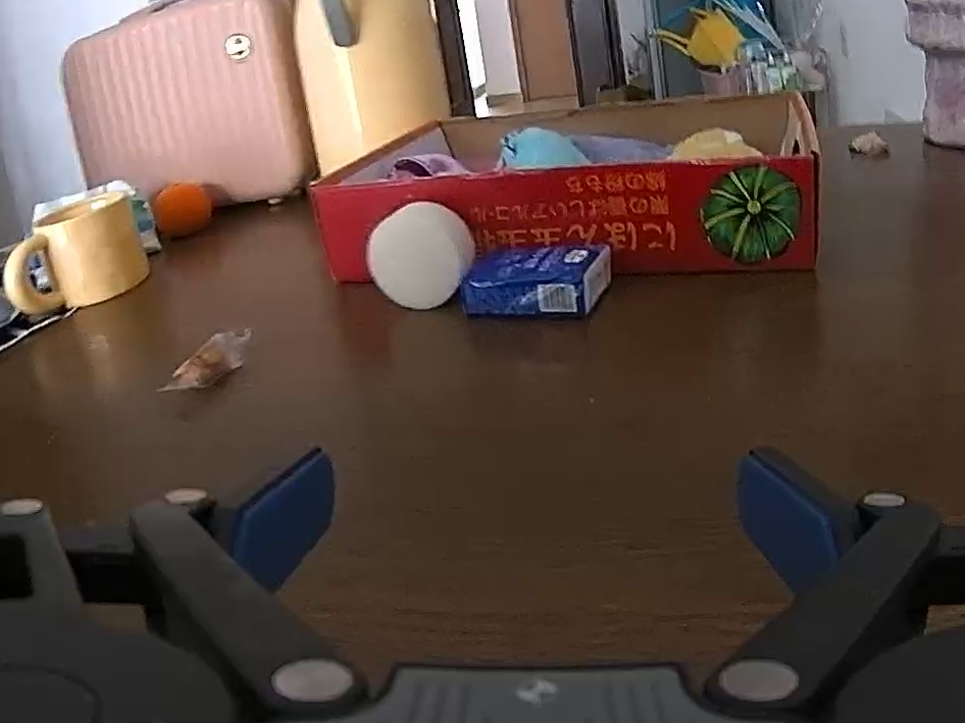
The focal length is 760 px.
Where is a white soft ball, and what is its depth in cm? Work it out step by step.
Pixel: (421, 249)
Endpoints: (393, 301), (444, 206)
Size in the image = sqrt((444 - 393)**2 + (301 - 206)**2) = 108 px
Real size ~ 6.6 cm
Depth = focal length * real size / size in the image = 760 * 6.6 / 108 = 46.4 cm
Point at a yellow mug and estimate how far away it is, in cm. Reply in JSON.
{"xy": [92, 249], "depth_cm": 56.2}
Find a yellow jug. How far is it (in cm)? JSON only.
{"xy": [364, 29], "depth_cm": 66.0}
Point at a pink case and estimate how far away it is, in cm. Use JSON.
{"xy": [183, 93], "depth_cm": 74.3}
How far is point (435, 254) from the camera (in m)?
0.445
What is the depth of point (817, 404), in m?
0.306
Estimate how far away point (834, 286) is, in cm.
40.9
